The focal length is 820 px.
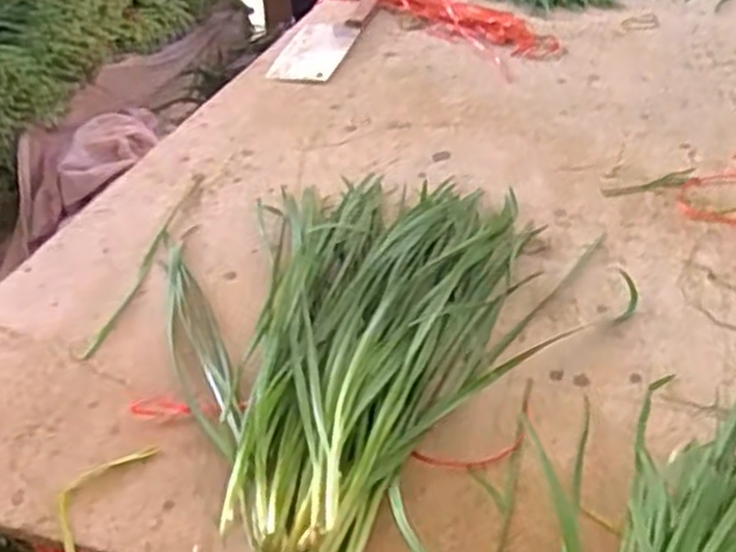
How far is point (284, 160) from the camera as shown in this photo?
902 mm

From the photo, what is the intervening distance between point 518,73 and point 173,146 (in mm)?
444

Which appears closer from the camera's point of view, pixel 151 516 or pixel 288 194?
pixel 151 516

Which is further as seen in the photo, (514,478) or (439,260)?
(439,260)

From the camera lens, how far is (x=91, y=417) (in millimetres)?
613

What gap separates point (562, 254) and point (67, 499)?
17.43 inches

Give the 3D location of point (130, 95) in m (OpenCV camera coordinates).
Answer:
(-0.468, -0.358, 1.645)

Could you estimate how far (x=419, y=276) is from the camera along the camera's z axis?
675 millimetres

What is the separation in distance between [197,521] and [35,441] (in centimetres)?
14.4

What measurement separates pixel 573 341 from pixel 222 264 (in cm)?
31.7

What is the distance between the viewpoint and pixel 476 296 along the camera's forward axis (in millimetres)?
675

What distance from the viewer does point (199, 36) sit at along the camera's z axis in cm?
179.1

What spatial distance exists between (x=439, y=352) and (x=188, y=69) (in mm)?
1350

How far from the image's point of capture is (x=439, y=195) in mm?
811

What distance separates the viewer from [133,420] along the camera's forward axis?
604 millimetres

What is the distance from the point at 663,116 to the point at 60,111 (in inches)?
41.83

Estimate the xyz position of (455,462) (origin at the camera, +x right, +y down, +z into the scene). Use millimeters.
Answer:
(59, 124, 553)

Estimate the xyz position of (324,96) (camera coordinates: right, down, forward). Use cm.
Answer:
(-5.5, -22.5, 102.8)

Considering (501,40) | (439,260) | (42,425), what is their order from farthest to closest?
(501,40), (439,260), (42,425)

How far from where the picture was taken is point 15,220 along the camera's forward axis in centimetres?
147.7

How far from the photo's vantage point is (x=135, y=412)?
60.8 cm

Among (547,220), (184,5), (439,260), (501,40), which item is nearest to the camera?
(439,260)

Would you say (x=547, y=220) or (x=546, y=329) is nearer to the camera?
(x=546, y=329)
